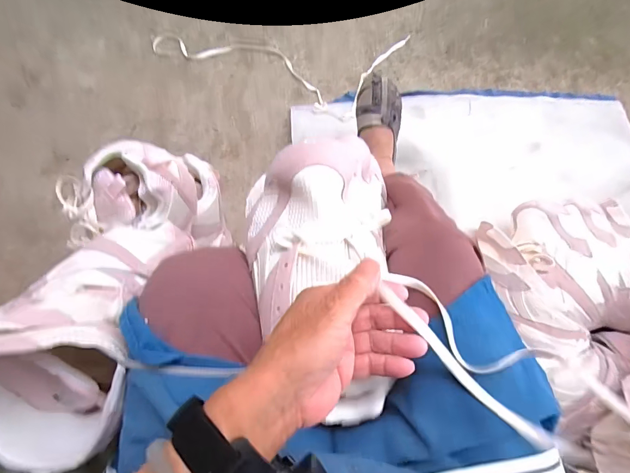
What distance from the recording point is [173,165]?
47.7cm

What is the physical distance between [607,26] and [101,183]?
1260mm

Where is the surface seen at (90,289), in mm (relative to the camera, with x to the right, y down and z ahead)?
(-224, 53, 384)

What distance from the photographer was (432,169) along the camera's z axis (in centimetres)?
78.9

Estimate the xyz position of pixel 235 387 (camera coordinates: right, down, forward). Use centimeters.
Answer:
(-4.3, 8.3, 20.8)

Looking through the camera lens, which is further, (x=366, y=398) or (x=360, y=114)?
(x=360, y=114)

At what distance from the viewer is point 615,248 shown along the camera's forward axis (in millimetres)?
604

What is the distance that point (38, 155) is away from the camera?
32.09 inches

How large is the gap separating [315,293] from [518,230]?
0.58 metres

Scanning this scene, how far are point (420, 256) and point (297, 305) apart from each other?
0.483ft

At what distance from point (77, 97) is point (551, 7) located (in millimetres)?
1229

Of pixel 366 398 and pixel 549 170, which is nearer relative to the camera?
pixel 366 398

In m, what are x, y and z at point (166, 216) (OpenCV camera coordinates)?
(-0.183, -0.024, 0.472)

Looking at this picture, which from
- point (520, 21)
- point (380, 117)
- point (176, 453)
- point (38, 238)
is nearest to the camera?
point (176, 453)

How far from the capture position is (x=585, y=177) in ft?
2.58

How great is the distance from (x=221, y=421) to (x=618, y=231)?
2.402ft

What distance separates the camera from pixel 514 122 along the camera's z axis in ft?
2.78

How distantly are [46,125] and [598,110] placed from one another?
124.4 cm

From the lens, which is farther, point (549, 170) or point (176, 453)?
point (549, 170)

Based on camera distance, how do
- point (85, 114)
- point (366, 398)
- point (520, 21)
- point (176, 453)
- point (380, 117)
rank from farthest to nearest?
point (520, 21) > point (85, 114) > point (380, 117) > point (366, 398) > point (176, 453)

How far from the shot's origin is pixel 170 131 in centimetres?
83.4

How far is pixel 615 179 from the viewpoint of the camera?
79.7 cm

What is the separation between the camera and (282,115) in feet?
2.82
